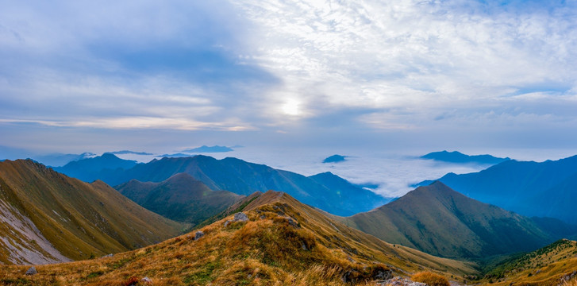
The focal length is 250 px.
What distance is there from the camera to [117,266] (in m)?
23.5

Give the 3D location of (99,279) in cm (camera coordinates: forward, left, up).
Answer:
(1909, 1428, -1029)

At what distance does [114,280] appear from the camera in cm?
1708

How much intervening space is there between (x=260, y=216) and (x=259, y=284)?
906 inches

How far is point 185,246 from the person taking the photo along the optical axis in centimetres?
2656

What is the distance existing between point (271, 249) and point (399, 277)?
9967 mm

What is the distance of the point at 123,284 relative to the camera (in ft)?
51.4

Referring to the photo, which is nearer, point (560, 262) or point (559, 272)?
point (559, 272)

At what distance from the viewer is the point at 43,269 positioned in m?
21.6

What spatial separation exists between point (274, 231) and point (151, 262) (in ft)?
37.3

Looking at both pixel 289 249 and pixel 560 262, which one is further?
pixel 560 262

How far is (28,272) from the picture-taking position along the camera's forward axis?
20.1 metres

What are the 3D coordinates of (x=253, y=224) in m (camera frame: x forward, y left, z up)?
(24.80, 3.43, -7.99)

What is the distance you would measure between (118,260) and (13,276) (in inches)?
302

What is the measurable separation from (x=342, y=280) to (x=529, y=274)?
8037cm

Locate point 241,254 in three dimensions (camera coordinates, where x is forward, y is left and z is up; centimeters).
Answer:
(2036, 378, -899)

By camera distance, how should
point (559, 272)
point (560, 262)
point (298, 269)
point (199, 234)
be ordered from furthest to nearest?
point (560, 262)
point (559, 272)
point (199, 234)
point (298, 269)

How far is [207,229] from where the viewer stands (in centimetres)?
3123

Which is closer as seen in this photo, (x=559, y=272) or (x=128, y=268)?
(x=128, y=268)

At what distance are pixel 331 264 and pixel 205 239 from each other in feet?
44.3

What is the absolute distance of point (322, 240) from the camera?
59500mm

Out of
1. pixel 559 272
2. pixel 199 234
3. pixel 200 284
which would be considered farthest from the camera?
pixel 559 272

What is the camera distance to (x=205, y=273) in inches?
696
